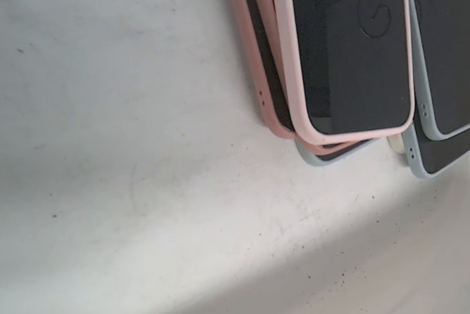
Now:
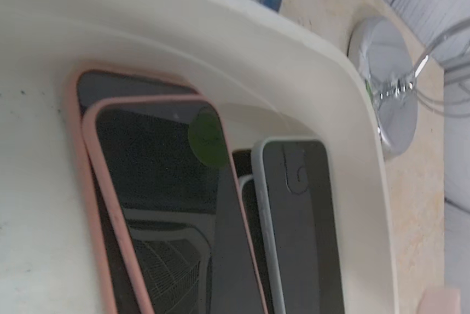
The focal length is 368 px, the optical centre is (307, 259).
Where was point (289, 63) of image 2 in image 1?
out of view
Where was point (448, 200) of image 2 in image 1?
out of view
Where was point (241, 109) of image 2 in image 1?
out of view
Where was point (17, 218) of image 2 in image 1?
out of view
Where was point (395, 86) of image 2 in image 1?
out of view
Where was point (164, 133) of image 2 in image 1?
out of view
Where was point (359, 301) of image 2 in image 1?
out of view
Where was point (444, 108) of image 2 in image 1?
out of view
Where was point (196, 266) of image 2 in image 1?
out of view
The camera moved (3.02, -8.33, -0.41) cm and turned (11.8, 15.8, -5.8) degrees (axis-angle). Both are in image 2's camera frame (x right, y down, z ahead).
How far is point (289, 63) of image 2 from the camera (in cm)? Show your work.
In image 1: out of view, so can't triangulate
Depth by eye ≈ 21.8 cm
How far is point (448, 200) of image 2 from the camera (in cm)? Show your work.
In image 1: out of view, so can't triangulate
Depth by eye ≈ 65.9 cm
